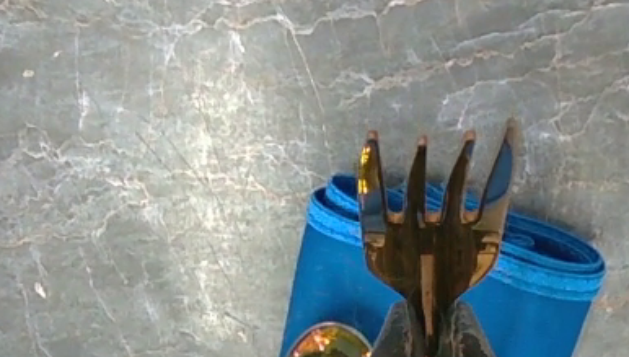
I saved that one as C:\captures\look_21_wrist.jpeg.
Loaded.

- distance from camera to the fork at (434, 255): 5 in
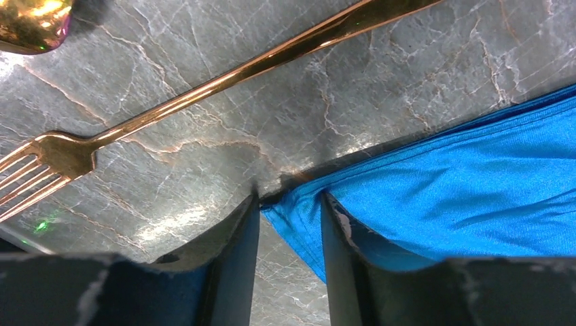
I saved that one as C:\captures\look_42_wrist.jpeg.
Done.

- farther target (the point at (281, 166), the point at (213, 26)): the point at (281, 166)
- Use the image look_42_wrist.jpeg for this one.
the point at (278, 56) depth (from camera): 4 in
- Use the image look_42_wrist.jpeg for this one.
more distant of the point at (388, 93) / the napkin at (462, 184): the napkin at (462, 184)
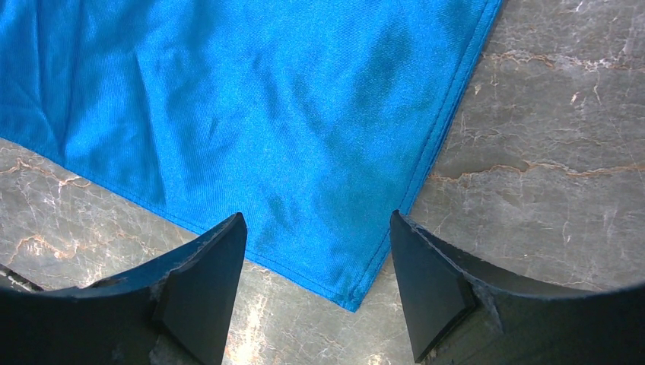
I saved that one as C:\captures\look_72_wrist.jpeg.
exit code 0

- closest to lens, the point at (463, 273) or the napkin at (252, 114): the point at (463, 273)
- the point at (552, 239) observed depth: 6 in
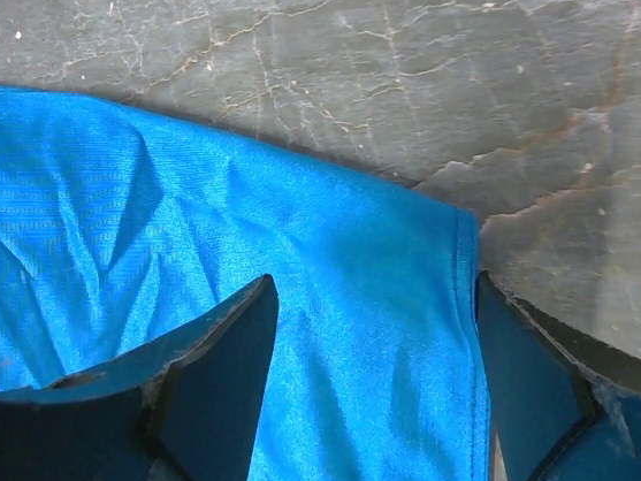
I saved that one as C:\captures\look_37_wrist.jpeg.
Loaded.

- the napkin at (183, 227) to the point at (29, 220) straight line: 3 in
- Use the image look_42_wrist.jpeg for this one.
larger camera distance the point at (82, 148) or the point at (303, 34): the point at (82, 148)
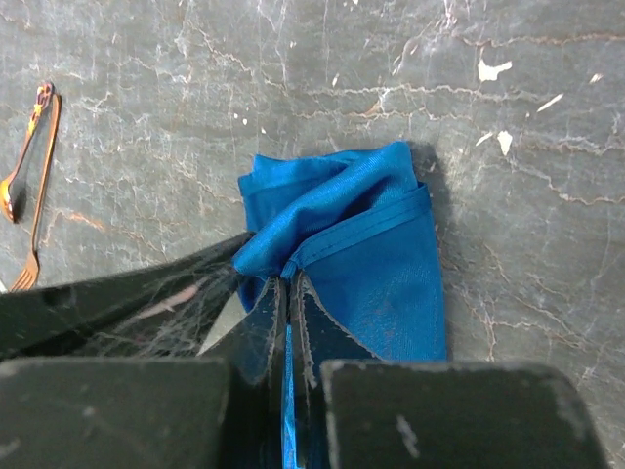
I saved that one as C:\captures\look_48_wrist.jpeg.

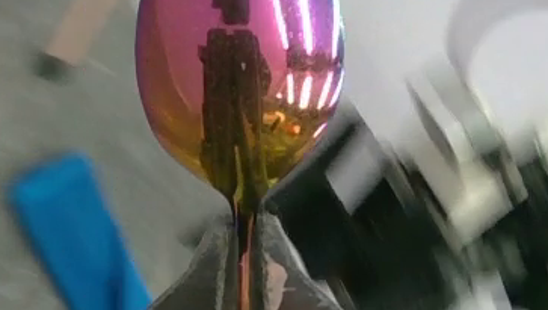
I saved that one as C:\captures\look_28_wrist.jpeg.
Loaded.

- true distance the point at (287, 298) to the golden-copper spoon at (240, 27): 2 in
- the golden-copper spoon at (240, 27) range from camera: 4 in
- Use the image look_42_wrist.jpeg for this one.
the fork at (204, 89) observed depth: 4 in
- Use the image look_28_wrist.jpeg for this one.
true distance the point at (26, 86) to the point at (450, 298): 16 in
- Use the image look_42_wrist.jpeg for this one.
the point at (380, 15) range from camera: 4 in
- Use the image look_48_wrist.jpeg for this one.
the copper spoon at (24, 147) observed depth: 14 in
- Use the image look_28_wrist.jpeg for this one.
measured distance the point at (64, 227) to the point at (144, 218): 6 in
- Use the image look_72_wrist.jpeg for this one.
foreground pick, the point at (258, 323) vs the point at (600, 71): the point at (600, 71)
